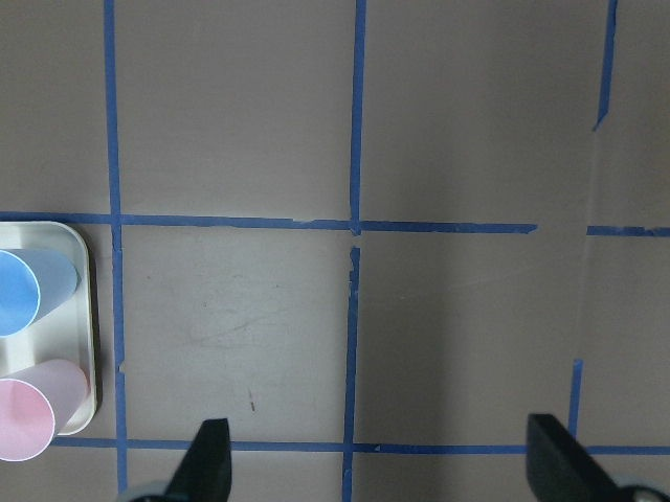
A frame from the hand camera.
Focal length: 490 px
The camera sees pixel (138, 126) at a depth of 0.475 m.
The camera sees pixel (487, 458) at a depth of 0.525 m.
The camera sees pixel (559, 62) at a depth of 0.474 m.
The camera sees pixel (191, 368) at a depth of 0.507 m.
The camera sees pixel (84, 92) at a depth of 0.470 m.
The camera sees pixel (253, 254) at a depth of 0.493 m.
